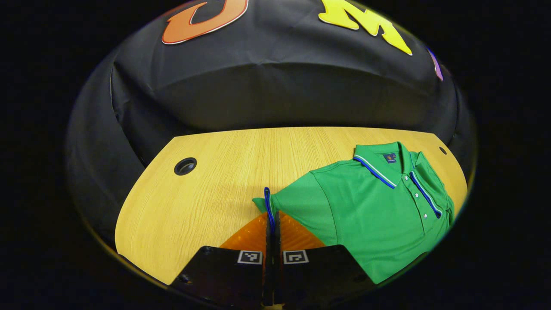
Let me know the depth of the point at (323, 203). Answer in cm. 15.9 centimeters.
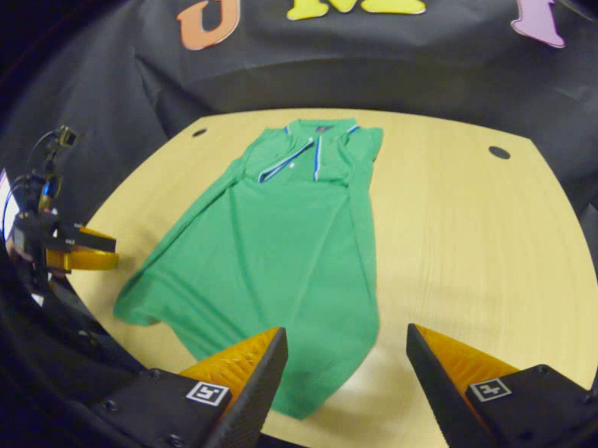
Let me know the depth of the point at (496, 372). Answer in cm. 5.7 centimeters.
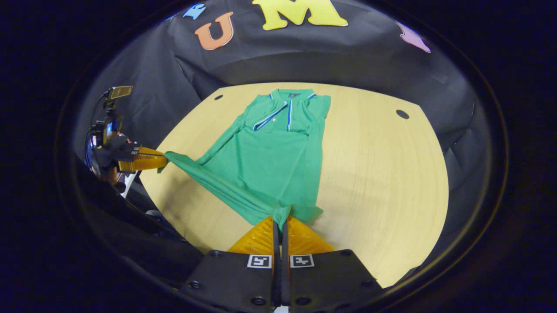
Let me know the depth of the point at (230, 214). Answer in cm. 24.8 centimeters.
